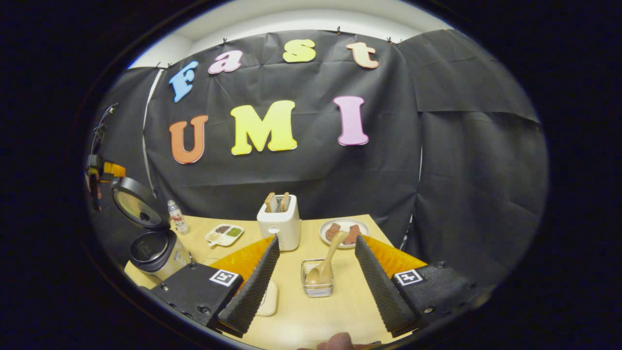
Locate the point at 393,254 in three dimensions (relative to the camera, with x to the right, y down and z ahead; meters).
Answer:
(0.062, 0.067, 0.096)

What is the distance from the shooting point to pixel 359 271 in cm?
38.1

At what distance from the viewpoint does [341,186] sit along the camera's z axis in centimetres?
84.1

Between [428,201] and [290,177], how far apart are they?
2.739 ft

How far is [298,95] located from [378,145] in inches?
21.66

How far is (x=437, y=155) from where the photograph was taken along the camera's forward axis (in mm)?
679

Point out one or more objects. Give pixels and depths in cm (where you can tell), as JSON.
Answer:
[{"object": "yellow-tan table", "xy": [311, 311]}, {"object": "white toaster", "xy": [279, 226], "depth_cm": 47.4}, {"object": "chopstick holder", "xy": [317, 279], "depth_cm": 29.9}]

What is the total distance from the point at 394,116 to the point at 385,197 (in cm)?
56.2

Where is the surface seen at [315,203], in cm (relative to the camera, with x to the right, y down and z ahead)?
(1.3, 15.7, 84.8)

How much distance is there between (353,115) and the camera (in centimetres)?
77.4

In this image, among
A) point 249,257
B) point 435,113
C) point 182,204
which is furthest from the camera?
point 182,204

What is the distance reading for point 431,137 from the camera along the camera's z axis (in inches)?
27.90

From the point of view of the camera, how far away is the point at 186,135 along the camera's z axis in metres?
0.676

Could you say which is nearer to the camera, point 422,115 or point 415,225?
point 422,115

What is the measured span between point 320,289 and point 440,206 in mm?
809

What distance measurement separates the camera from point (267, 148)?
79.4cm

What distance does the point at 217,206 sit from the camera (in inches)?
31.21
